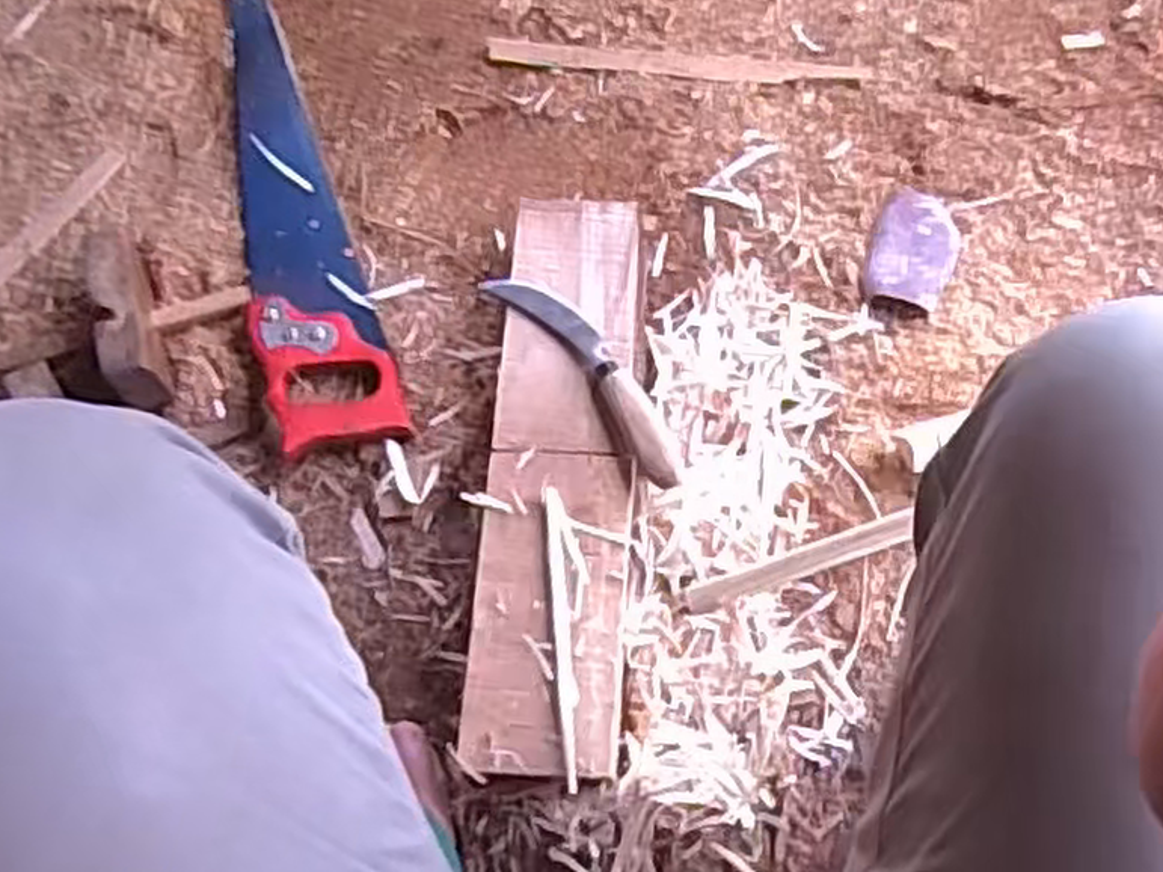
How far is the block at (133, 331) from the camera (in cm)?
82.2
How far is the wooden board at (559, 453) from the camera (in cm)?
76.8
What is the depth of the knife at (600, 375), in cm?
78.4
